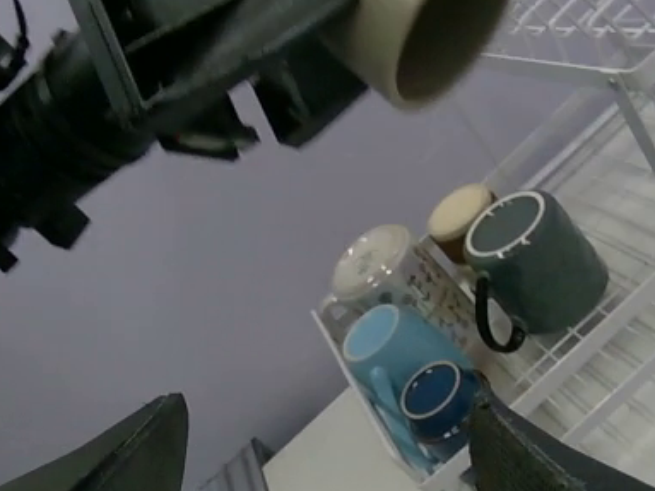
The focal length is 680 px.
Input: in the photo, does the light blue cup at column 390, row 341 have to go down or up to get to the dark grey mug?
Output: up
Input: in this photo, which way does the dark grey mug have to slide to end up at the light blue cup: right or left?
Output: left
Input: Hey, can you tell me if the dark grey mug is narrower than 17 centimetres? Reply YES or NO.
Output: YES
